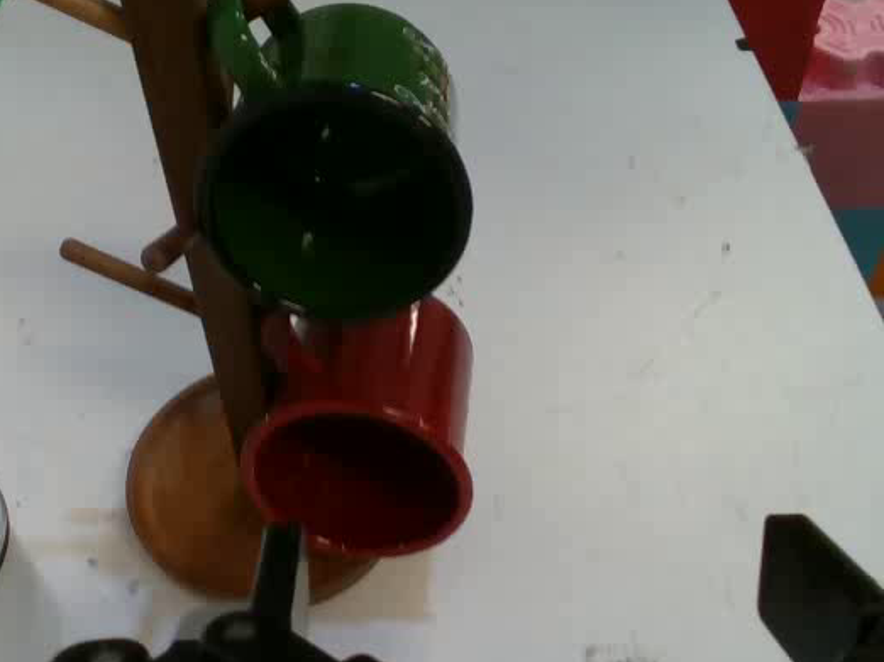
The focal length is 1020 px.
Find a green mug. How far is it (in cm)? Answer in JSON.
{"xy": [336, 204], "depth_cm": 40.2}
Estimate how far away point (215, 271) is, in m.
0.393
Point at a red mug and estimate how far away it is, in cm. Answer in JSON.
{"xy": [354, 456], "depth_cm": 49.8}
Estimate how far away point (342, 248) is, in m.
0.384
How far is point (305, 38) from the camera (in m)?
0.325
